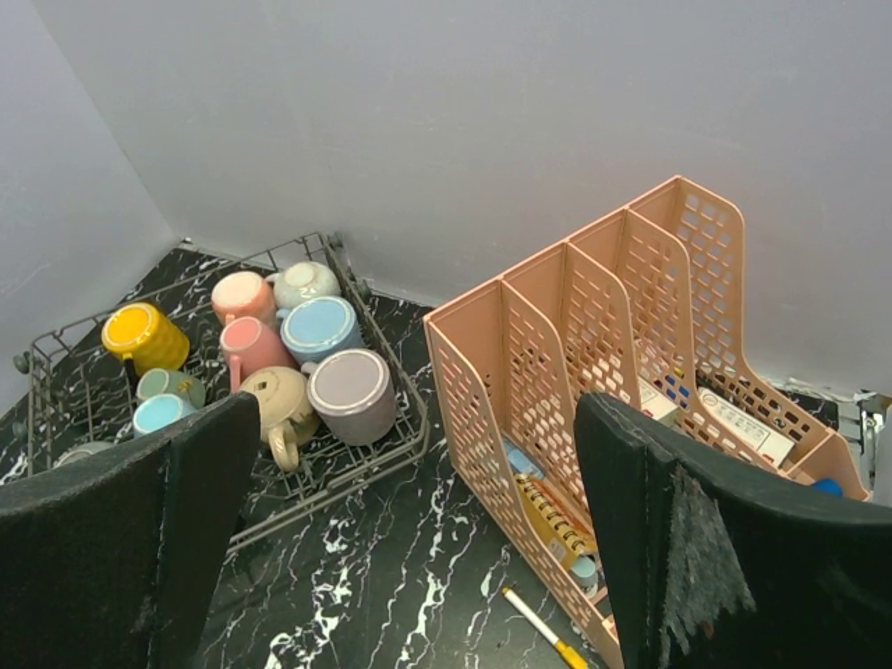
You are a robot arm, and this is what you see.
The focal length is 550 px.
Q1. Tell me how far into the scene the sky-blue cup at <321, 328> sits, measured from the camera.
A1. about 73.0 cm

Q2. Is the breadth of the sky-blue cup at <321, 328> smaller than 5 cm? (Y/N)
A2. N

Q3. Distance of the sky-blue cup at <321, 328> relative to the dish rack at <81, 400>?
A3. about 40.2 cm

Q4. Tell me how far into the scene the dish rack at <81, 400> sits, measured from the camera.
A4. about 81.1 cm

